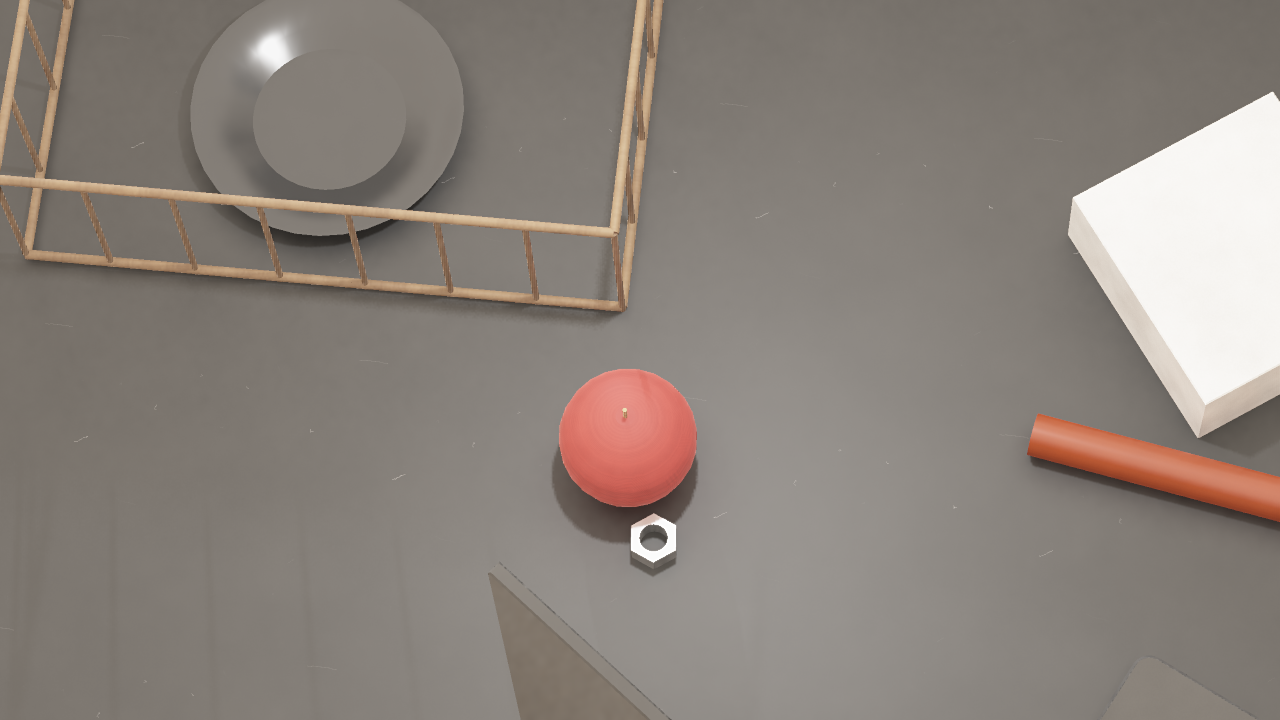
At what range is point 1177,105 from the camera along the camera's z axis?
2685 mm

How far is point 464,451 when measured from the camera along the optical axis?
2.62m

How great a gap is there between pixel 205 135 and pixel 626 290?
27.0cm

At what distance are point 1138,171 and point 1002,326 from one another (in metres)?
0.12

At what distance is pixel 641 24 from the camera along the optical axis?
2.58 m

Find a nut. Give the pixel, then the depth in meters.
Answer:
(649, 527), 2.594 meters

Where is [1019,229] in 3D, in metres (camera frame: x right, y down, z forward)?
(0.224, -0.077, 2.660)

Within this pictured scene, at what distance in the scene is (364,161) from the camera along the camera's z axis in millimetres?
2687

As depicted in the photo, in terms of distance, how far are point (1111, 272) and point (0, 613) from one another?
26.44 inches

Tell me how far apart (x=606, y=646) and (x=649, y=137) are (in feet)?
1.04

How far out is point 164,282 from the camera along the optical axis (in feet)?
8.76

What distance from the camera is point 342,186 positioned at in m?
2.68

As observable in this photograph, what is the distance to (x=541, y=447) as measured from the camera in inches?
103.27

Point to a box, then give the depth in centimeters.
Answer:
(1197, 261), 258.7 centimeters

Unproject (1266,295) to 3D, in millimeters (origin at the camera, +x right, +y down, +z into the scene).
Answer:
(359, -37, 2578)

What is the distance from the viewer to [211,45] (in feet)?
8.93
